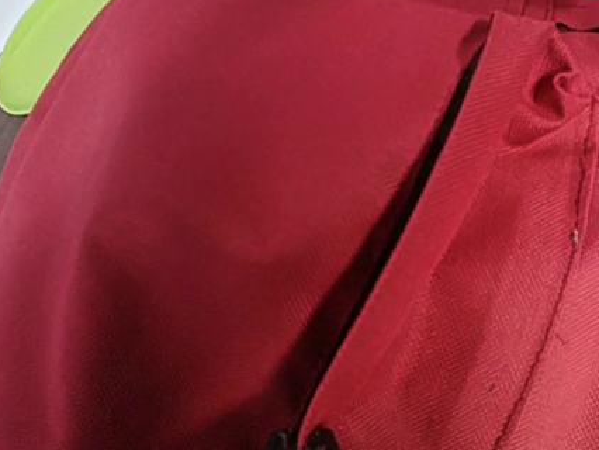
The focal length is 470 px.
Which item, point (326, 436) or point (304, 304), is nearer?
point (326, 436)

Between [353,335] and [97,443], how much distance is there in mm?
72

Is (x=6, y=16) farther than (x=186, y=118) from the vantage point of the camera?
Yes

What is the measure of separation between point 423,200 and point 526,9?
0.10m

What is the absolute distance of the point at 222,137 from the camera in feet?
0.42

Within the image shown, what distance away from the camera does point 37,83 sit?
34.7 centimetres

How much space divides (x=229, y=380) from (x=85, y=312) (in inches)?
1.73

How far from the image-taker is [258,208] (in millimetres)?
118

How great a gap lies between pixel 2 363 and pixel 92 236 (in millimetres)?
54

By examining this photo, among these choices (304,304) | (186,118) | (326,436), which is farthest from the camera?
(186,118)

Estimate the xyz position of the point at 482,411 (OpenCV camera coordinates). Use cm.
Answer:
(4.3, 4.4, 10.1)

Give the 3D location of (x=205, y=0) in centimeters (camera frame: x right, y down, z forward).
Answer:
(-3.2, -7.7, 14.9)

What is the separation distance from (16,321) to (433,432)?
0.12 metres

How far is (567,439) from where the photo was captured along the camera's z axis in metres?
0.09

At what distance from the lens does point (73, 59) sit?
16.5cm

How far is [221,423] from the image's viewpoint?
0.10m

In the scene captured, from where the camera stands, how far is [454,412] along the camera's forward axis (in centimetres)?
10.3

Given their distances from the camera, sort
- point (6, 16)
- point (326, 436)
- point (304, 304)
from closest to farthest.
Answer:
point (326, 436) < point (304, 304) < point (6, 16)

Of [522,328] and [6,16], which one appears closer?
[522,328]

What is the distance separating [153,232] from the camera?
121 mm

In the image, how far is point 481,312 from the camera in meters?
0.11

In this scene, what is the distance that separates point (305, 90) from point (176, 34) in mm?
52

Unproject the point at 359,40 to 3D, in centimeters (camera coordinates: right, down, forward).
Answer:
(1.8, -5.4, 13.0)
